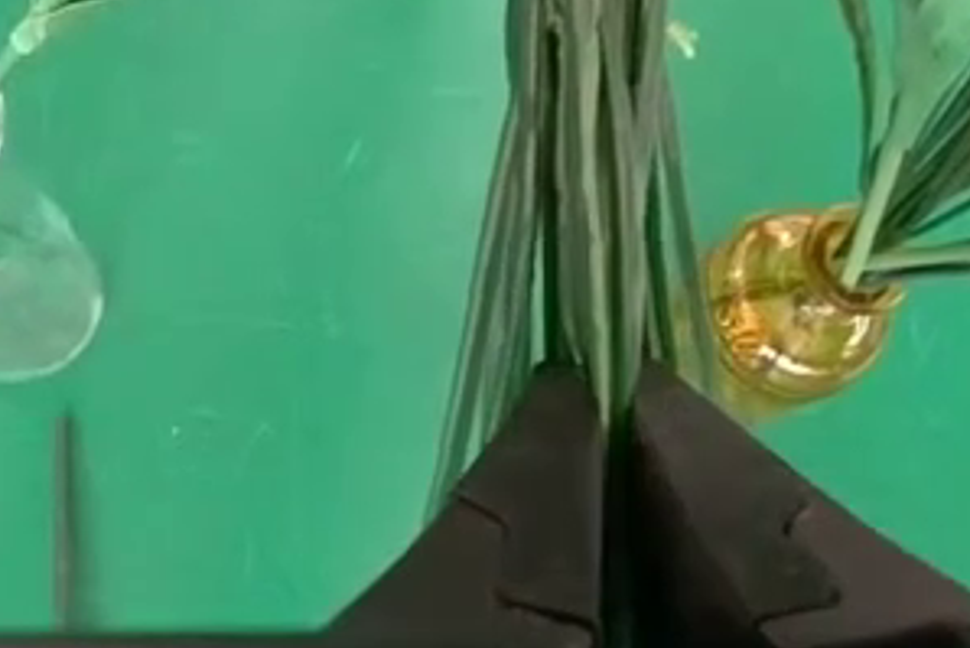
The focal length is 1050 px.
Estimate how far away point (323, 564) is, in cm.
36.5
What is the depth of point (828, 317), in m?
0.322
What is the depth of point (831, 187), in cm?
46.1
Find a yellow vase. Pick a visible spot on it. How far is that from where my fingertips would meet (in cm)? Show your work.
Where the fingertips would meet: at (580, 428), depth ~ 10.9 cm
Yellow vase: at (799, 324), depth ~ 32.7 cm
Ahead = object depth - fingertip depth = 32.7 - 10.9 = 21.8 cm
Right of the fingertips ~ 8.9 cm
Down from the fingertips ~ 0.5 cm
Distance = sqrt(ahead**2 + right**2 + down**2) = sqrt(21.8**2 + 8.9**2 + 0.5**2) = 23.6 cm
